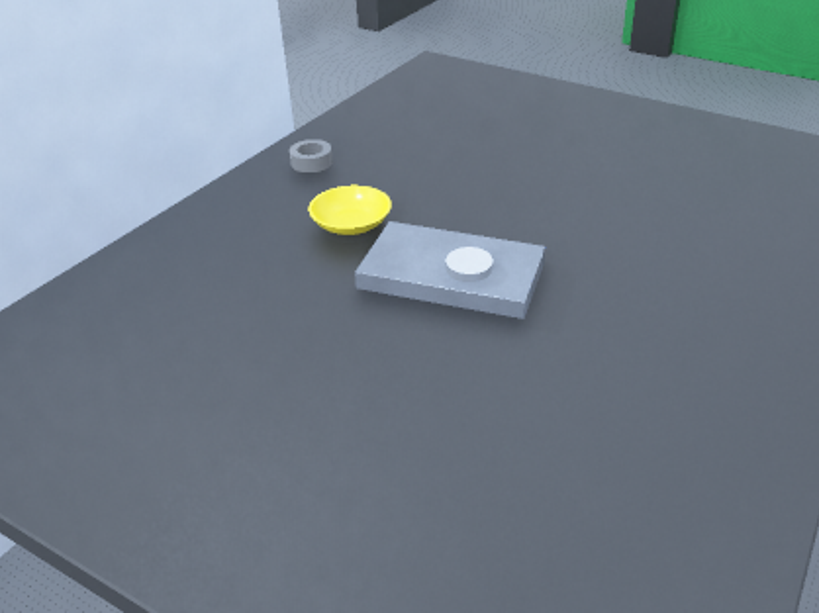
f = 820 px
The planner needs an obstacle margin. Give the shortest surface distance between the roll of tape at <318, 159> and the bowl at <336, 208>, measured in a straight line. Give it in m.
0.084
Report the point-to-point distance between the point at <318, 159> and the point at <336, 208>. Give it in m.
0.102
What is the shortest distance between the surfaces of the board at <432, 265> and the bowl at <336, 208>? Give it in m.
0.008
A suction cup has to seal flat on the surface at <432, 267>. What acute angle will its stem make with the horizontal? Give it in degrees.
90
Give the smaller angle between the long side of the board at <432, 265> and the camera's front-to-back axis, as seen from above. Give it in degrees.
69
